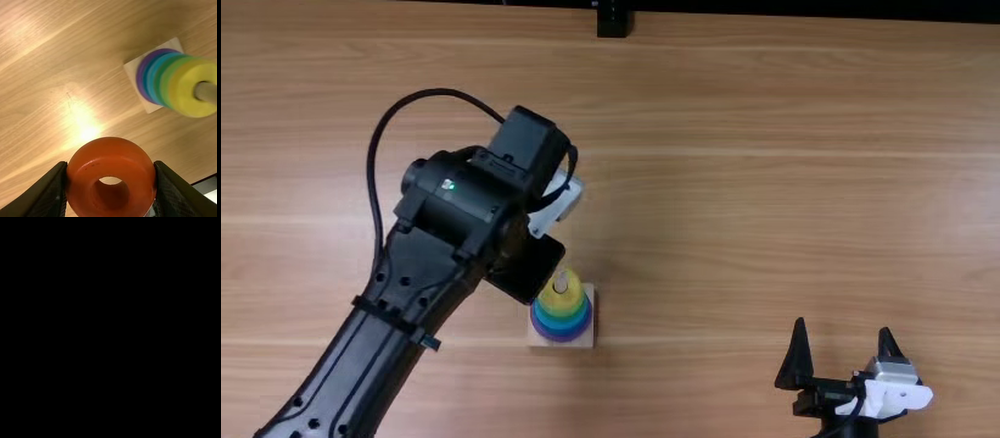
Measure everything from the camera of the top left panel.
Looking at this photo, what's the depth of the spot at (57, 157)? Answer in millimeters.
roughly 316 mm
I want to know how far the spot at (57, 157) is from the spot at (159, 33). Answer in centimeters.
roughly 26.6 cm
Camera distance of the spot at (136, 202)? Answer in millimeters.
roughly 81 mm
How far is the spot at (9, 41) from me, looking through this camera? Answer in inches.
roughly 10.3 in
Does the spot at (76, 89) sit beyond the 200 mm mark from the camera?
yes
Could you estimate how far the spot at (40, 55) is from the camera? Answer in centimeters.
roughly 26.8 cm
